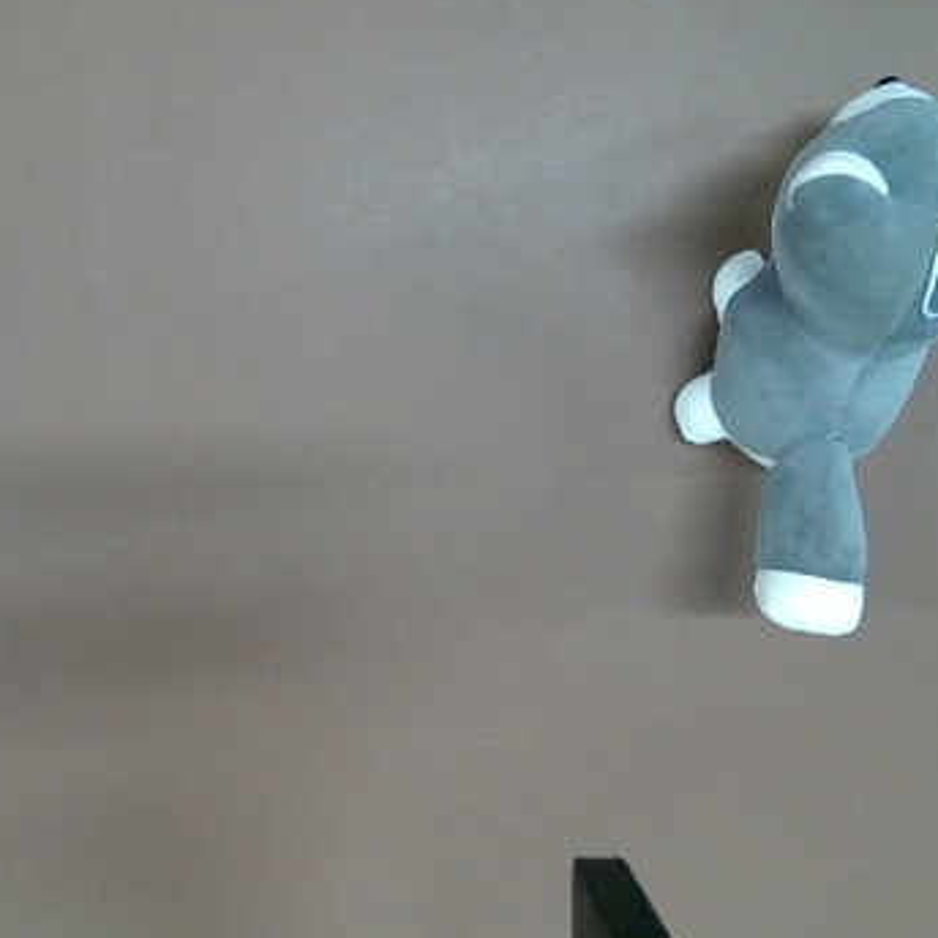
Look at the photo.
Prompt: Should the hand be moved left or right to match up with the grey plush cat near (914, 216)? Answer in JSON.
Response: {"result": "right"}

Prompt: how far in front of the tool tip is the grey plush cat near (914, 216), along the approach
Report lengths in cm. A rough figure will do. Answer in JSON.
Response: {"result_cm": 31}

